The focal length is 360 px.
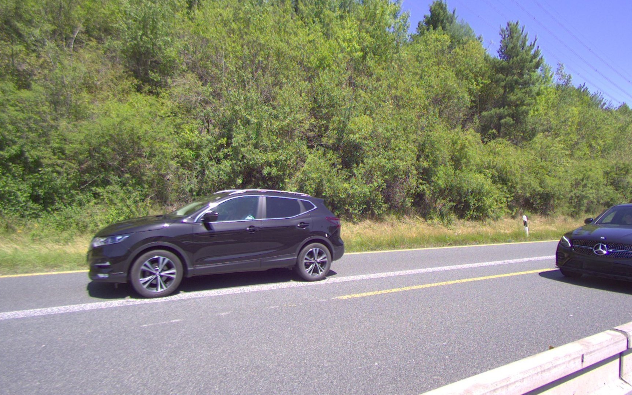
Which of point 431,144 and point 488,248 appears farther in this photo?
point 431,144

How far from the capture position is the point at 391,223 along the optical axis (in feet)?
50.3

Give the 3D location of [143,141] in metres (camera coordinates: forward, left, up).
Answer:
(10.96, 5.17, 1.63)

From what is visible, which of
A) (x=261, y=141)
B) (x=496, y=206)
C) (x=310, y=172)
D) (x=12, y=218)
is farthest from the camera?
(x=496, y=206)

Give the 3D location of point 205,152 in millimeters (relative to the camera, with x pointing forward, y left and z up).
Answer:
(13966, 4234, 1651)

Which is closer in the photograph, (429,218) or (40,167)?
(40,167)

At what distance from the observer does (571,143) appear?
1195 inches

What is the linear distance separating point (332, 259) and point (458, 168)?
13.2m

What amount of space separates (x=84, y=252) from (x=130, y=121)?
418 cm

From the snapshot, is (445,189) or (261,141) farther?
(445,189)

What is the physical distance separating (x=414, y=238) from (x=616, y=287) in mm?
6313

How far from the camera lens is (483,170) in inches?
781

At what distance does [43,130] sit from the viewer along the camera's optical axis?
35.5 ft

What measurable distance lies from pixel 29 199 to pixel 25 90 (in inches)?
129

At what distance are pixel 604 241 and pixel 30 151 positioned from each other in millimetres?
13712

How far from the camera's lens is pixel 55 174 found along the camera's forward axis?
10.3 meters

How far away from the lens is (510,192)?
20.8 meters

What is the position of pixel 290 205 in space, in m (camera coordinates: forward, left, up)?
(7.56, 0.52, -0.17)

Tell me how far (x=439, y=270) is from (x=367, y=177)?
9500 mm

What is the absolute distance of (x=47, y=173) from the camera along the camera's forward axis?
32.3 feet

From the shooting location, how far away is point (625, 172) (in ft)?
97.3

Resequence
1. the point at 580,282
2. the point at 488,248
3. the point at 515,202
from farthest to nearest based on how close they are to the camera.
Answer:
the point at 515,202, the point at 488,248, the point at 580,282

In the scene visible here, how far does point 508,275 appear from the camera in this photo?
23.5 ft
